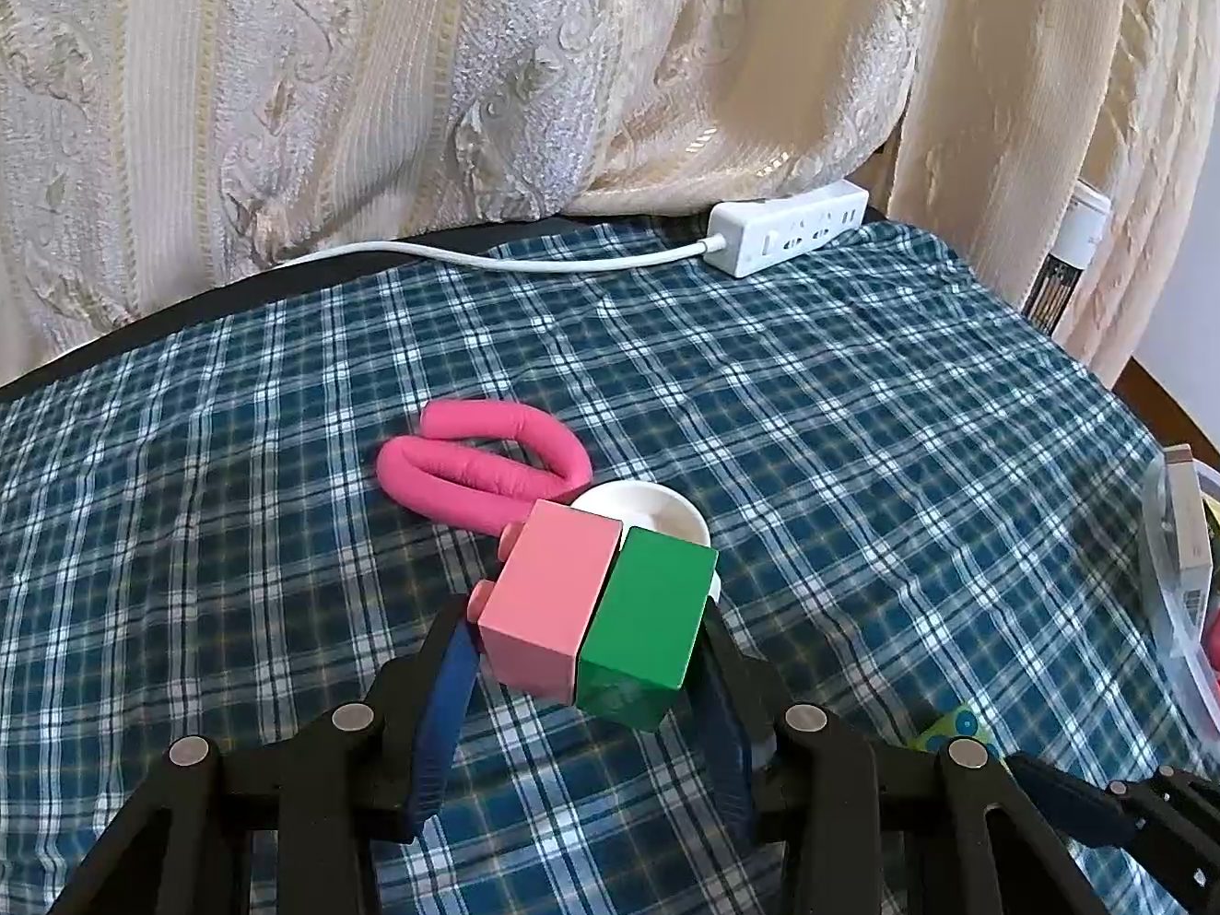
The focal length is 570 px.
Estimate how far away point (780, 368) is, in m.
0.286
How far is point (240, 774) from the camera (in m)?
0.065
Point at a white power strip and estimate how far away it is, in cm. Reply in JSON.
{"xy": [760, 233], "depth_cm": 33.6}
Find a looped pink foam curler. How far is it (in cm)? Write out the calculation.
Position in the image: (479, 490)
Opposite edges: (468, 529), (501, 401)
Size in the image = √((501 − 468)² + (529 − 401)²) = 132 px
Physical size ≈ 5.1 cm
Depth = focal length × physical size / size in the image = 570 × 5.1 / 132 = 22.0 cm
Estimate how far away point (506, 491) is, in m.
0.207
